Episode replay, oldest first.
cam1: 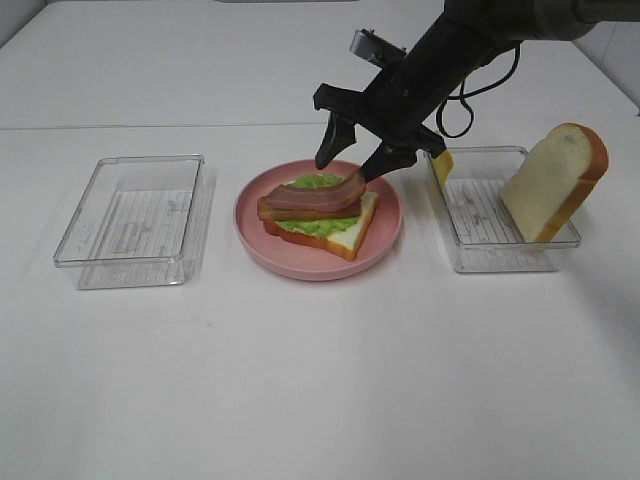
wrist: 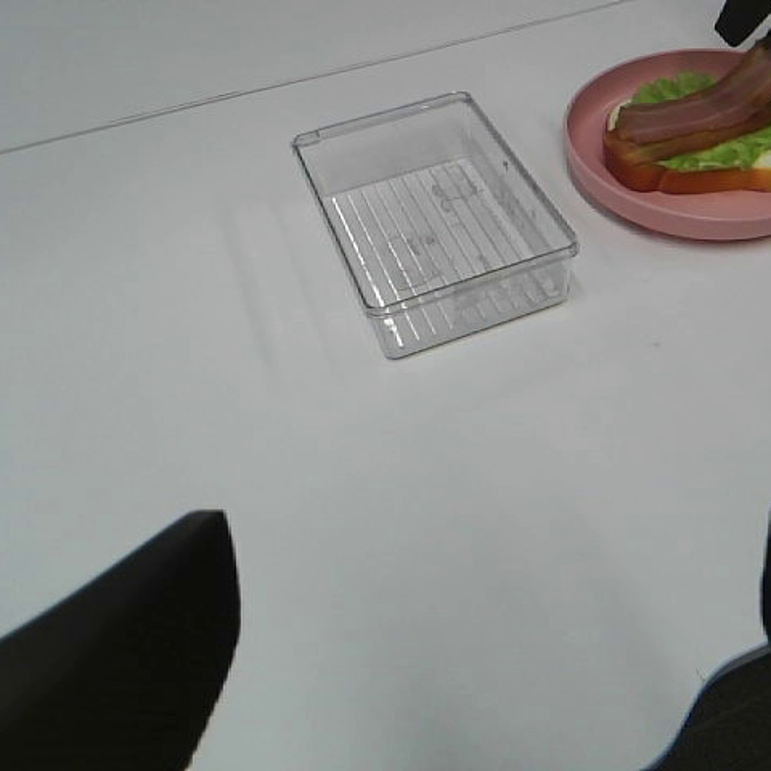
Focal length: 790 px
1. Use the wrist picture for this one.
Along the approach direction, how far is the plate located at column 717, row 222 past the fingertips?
About 40.4 cm, forward only.
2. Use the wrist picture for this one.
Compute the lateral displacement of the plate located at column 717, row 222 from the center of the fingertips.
Estimate: 14.9 cm to the right.
